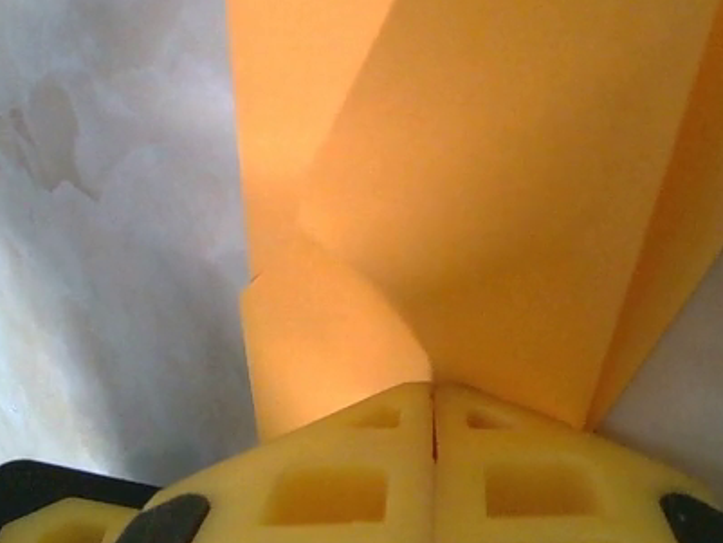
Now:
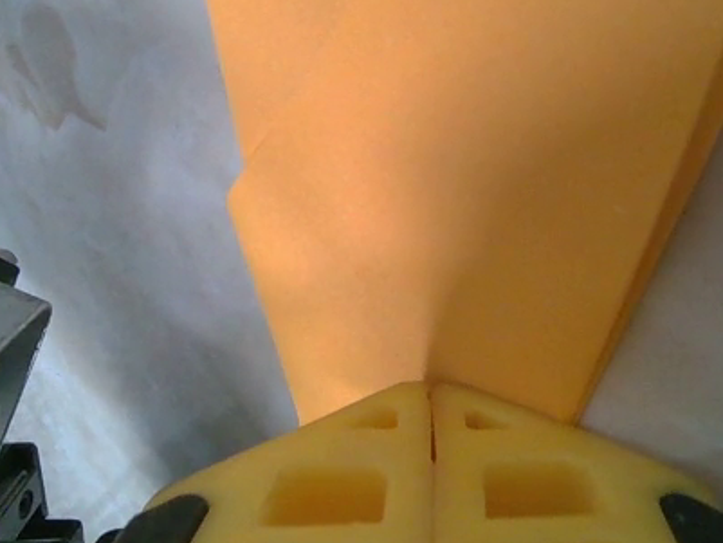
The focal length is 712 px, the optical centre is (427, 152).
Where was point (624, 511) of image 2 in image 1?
on the gripper
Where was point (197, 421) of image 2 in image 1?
[153, 469]
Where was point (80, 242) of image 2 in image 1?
[58, 292]
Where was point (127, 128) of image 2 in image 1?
[119, 204]
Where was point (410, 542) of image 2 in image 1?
on the gripper
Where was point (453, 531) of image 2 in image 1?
on the gripper
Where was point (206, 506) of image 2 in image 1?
on the gripper
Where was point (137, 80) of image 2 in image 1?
[135, 167]
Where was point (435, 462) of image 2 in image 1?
on the gripper
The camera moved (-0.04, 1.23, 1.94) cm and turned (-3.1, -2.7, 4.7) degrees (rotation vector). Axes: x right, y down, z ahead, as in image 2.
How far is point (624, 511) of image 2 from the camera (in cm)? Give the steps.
Match in image 1: it moves with the camera, so can't triangulate
Estimated depth: about 6.1 cm
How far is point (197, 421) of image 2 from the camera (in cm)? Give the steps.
Match in image 1: (153, 469)
Lens distortion: small
Without the rotation = (153, 469) rotated by (3.1, 2.7, -4.7) degrees = (221, 438)
Parallax in x = 221 - 197 = 24 px
Pixels from centre = 221 - 427 = -206 px
Depth = (focal length * move right - pixels from centre * move ahead) / parallax = (712 * (-0.04) - (-206) * 1.94) / 24 = (-28.48 - (-399.64)) / 24 = 371.16 / 24 = 15.5 cm
